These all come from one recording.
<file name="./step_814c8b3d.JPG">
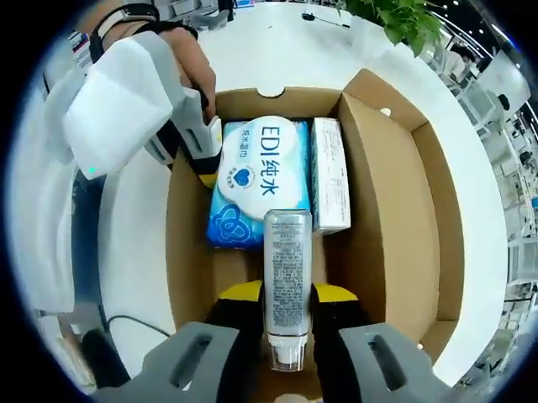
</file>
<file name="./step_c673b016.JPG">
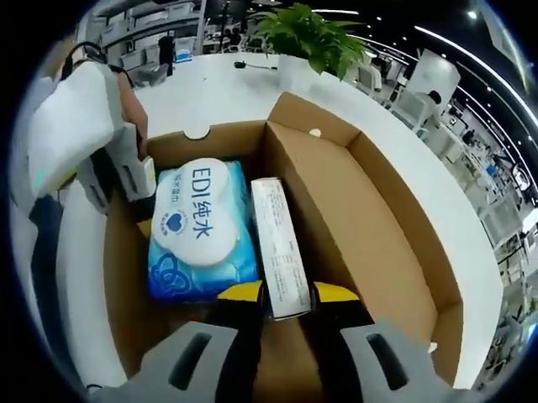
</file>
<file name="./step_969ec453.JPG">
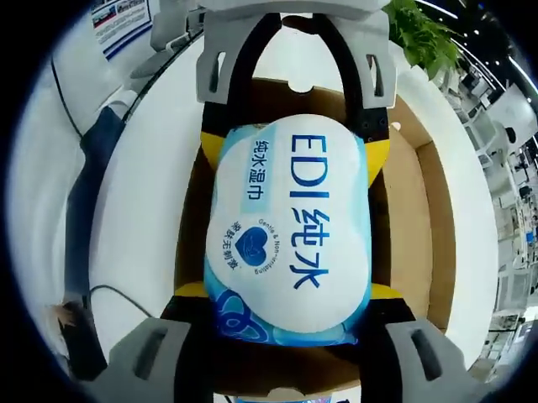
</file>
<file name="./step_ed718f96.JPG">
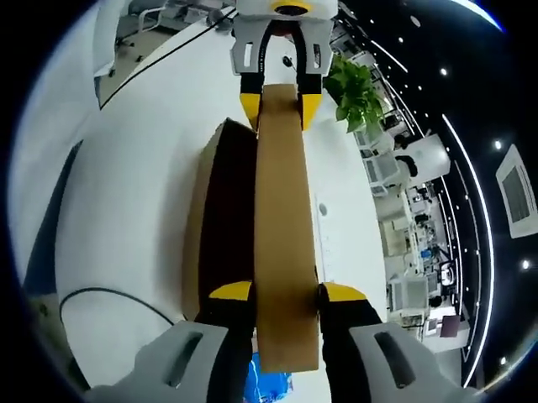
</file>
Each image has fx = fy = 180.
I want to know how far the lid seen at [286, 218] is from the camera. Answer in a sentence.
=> Seen from the camera, the lid seen at [286, 218] lies at a depth of 11.8 cm.
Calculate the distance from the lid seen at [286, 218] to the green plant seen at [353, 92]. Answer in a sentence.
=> In the real scene, the lid seen at [286, 218] and the green plant seen at [353, 92] are separated by 64.7 cm, point to point.
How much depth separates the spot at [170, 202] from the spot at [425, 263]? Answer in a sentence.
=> Compared with the spot at [170, 202], the spot at [425, 263] is farther from the lens by 327.3 cm.
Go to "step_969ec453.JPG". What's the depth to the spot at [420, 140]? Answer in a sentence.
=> The camera sees the spot at [420, 140] at a depth of 20.6 cm.
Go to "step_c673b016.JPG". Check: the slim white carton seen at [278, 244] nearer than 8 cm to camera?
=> nope
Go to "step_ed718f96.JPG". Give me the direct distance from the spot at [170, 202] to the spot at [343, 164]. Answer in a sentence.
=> distance from the spot at [170, 202] to the spot at [343, 164] is roughly 71.3 cm
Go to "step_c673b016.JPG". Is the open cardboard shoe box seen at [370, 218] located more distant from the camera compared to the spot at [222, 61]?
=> nope
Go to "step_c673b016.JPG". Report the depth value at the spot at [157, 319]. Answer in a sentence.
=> The spot at [157, 319] lies at roughly 10.5 cm from the camera.
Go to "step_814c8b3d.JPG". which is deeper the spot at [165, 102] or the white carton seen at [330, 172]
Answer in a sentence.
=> Of the spot at [165, 102] and the white carton seen at [330, 172], the camera is farther from the white carton seen at [330, 172].
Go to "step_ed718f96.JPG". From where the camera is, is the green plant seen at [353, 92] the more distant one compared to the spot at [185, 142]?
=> yep
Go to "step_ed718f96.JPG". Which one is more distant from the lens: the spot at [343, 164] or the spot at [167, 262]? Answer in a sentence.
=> Checking the spot at [343, 164] against the spot at [167, 262], the farther from the camera turns out to be the spot at [343, 164].
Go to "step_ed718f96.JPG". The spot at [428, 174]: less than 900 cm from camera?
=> yep
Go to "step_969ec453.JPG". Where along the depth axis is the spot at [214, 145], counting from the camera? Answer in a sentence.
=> The distance from the camera to the spot at [214, 145] is 11.1 cm.
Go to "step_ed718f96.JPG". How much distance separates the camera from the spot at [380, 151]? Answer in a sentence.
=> As far as I can tell, the spot at [380, 151] is 251.3 cm from the camera.
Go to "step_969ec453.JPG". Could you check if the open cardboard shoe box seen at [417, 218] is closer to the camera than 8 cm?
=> nope
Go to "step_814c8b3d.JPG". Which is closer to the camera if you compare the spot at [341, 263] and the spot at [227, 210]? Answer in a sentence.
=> Comparing the spot at [341, 263] with the spot at [227, 210], the nearer to the camera is the spot at [227, 210].
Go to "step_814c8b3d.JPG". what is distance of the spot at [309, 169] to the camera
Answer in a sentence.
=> The distance from the camera to the spot at [309, 169] is 16.8 cm.
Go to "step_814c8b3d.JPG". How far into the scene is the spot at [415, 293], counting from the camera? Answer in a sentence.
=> The photo places the spot at [415, 293] at a depth of 11.6 cm.
